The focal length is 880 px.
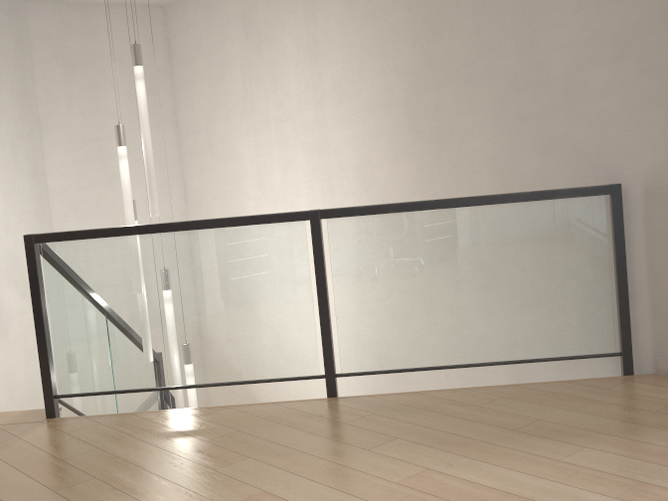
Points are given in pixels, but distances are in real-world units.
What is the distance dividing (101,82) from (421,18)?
3.27m

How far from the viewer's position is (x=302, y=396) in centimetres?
707

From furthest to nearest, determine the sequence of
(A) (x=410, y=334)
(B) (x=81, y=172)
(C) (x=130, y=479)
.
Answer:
(B) (x=81, y=172), (A) (x=410, y=334), (C) (x=130, y=479)

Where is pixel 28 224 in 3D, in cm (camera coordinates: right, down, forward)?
(-234, -21, 691)

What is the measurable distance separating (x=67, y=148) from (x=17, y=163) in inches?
25.1

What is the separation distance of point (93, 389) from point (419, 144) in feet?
8.04

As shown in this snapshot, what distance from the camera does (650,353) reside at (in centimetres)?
453

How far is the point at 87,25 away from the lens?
24.4 ft

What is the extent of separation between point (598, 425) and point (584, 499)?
2.59 ft

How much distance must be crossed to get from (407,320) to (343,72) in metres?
2.20

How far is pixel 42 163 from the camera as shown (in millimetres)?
7219

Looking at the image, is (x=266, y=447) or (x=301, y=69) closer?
(x=266, y=447)

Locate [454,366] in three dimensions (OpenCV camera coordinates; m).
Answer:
(0.64, 0.61, 4.64)

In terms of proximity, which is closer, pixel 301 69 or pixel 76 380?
pixel 76 380

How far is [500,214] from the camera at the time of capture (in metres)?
4.52

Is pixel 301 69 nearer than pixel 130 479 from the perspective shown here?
No

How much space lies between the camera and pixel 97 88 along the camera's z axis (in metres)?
7.52

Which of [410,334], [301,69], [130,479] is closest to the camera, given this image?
[130,479]

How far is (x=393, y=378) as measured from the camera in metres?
6.18

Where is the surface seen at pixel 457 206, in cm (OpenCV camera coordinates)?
(64, -23, 452)

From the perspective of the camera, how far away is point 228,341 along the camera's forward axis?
477cm

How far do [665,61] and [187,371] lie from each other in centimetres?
294

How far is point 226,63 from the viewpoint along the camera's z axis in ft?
23.7
